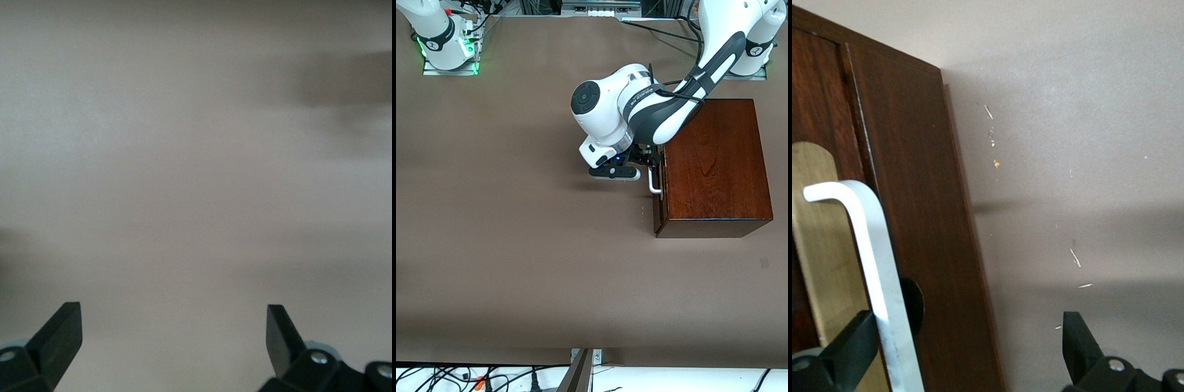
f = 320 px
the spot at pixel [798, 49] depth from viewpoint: 6.0 inches.
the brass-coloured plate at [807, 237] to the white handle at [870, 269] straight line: 1.3 inches.
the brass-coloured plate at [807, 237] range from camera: 5.5 inches.
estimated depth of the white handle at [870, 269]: 5.3 inches.
